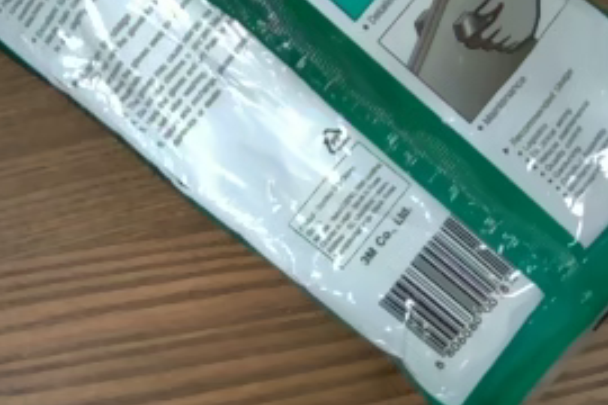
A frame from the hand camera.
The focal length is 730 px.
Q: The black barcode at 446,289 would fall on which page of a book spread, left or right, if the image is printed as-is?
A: right
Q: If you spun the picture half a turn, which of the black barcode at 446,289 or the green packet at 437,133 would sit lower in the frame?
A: the green packet
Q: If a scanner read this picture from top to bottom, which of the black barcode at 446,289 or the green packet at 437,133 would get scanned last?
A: the black barcode
